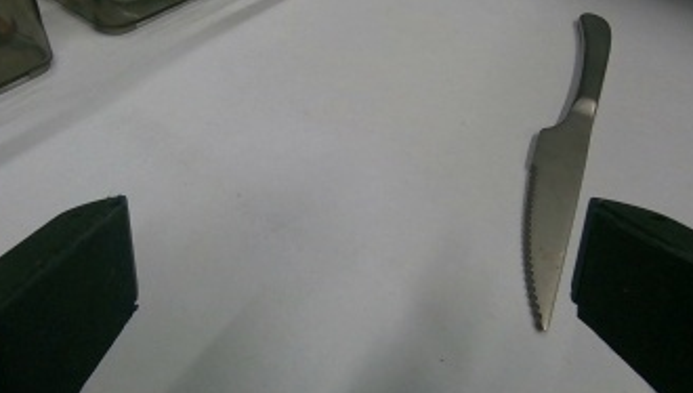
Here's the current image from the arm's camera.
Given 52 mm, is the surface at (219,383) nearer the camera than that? Nope.
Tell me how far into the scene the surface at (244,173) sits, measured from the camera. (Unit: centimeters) About 16.1 cm.
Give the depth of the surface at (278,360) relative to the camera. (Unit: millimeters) About 124 mm.
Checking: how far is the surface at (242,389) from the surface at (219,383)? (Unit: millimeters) About 6 mm.
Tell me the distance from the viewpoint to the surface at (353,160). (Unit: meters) About 0.176 m.
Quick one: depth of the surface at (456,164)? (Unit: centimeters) About 18.6 cm.
